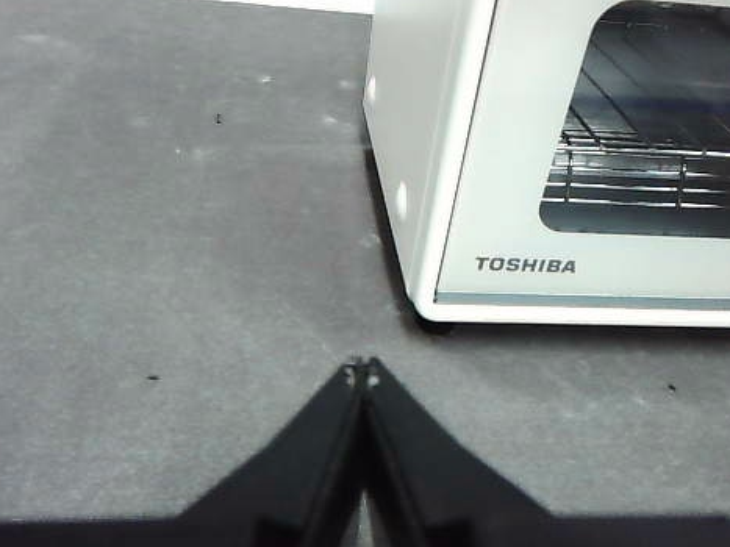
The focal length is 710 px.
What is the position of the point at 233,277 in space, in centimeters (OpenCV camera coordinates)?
(-6.2, 0.2, 33.4)

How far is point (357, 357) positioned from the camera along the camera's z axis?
29.9 cm

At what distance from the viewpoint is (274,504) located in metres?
0.08

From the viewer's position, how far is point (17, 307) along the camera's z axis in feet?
0.99

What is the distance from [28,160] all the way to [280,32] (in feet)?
0.97

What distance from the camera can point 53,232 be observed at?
34.8cm

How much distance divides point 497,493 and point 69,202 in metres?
0.34

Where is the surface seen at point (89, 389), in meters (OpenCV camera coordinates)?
(-0.104, 0.044, 0.270)

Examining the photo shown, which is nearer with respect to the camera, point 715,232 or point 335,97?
point 715,232

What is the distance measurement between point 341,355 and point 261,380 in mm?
36

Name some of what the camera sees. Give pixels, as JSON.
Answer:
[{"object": "oven", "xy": [632, 97]}]

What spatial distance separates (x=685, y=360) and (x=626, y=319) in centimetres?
4.9

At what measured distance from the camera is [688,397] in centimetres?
29.9

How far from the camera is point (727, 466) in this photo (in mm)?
271

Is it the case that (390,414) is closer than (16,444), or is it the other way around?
(390,414)

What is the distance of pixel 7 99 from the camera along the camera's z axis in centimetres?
46.1

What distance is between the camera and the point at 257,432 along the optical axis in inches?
10.35

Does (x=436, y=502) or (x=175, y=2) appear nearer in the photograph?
(x=436, y=502)
